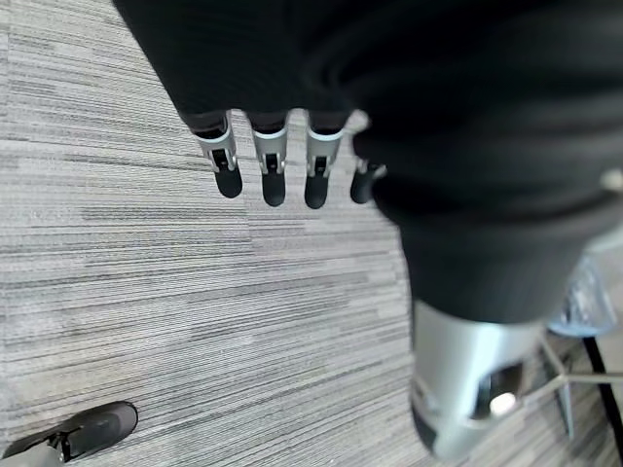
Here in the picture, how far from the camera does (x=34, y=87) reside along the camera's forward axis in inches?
21.54

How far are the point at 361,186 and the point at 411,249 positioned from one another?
0.095 m

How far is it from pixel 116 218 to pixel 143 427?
1.217 ft

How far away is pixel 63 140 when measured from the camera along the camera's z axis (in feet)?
1.812

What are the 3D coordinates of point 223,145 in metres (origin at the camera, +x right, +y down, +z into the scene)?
(-0.044, -0.049, 0.143)

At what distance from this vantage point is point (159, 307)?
0.571 meters

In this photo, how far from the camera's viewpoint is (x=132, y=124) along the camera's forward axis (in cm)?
61.8

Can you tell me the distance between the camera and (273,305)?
2.234ft

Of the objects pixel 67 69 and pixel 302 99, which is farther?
pixel 67 69

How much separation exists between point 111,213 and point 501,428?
124.8 centimetres

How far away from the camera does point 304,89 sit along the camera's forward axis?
0.075m

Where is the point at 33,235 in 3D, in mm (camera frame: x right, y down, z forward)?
(-464, -25, 502)

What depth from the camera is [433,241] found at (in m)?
0.056

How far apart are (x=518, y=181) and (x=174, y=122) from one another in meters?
0.753

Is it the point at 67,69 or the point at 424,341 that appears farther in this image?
the point at 67,69

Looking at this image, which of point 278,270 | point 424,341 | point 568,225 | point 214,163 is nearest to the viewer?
point 568,225

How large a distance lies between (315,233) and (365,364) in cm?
35.6

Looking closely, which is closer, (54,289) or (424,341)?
(424,341)

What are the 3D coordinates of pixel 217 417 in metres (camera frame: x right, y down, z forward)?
(-0.186, 0.314, 0.577)

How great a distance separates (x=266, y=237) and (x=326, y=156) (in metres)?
0.575

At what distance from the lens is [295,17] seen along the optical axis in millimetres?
52

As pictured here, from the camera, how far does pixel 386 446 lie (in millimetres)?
745

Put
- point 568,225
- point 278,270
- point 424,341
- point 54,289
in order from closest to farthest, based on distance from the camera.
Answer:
point 568,225, point 424,341, point 54,289, point 278,270
